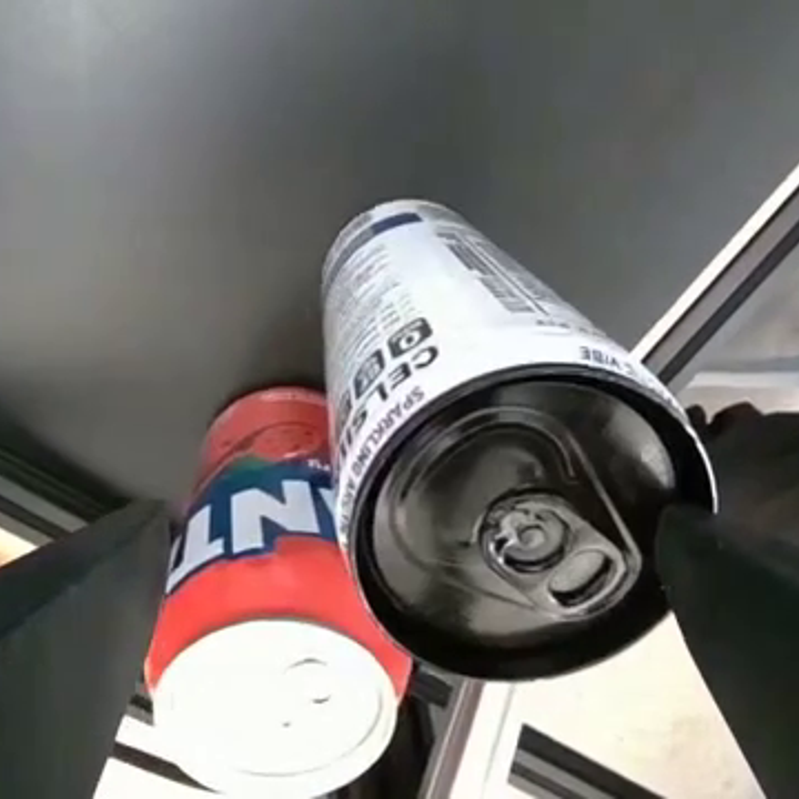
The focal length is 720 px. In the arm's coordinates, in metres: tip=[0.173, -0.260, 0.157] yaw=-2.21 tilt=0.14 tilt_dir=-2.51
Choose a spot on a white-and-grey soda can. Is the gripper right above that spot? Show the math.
White-and-grey soda can: pixel (518, 489)
Going straight down, the gripper lands at: (410, 526)
Error right in the image ≈ 0.015 m
Error up in the image ≈ 0.006 m
Image right, in the arm's axes = (cos(yaw), sin(yaw)) = (cos(-2.21), sin(-2.21)) = (-0.597, -0.803)
Image up, in the arm's axes = (-sin(yaw), cos(yaw)) = (0.803, -0.597)
Move = error right · image right + error up · image up = 0.015 · (-0.597, -0.803) + 0.006 · (0.803, -0.597) = (-0.004, -0.016) m
Target = tip + move = (0.173, -0.260) + (-0.004, -0.016) = (0.169, -0.276) m
Length of the move = √((-0.004)² + (-0.016)²) = 0.016 m
Lined up (within 0.02 m)? 0.016 < 0.02, so yes
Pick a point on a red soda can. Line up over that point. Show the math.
Red soda can: pixel (276, 646)
Going straight down, the gripper lands at: (410, 526)
Error right in the image ≈ -0.022 m
Error up in the image ≈ -0.048 m
Image right, in the arm's axes = (cos(yaw), sin(yaw)) = (cos(-2.21), sin(-2.21)) = (-0.597, -0.803)
Image up, in the arm's axes = (-sin(yaw), cos(yaw)) = (0.803, -0.597)
Move = error right · image right + error up · image up = -0.022 · (-0.597, -0.803) + (-0.048) · (0.803, -0.597) = (-0.025, 0.046) m
Target = tip + move = (0.173, -0.260) + (-0.025, 0.046) = (0.148, -0.214) m
Length of the move = √((-0.025)² + 0.046²) = 0.052 m
Lined up to begin with (within 0.02 m)? 0.052 ≥ 0.02, so no
